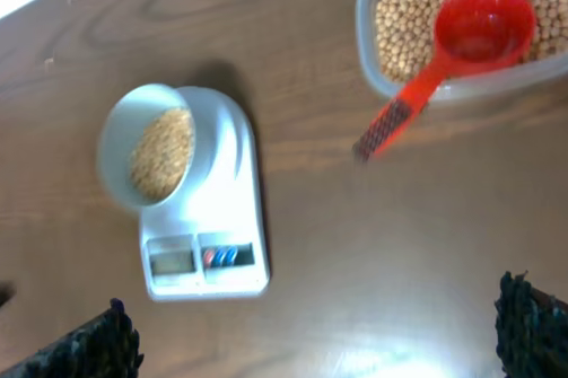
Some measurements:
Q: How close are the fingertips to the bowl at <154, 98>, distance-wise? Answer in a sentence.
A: I estimate 32.7 cm.
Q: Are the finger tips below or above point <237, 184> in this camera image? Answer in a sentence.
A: The finger tips appear below point <237, 184> in the camera image.
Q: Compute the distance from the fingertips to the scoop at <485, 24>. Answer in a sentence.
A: I estimate 26.5 cm.
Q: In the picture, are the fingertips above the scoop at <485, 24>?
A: No.
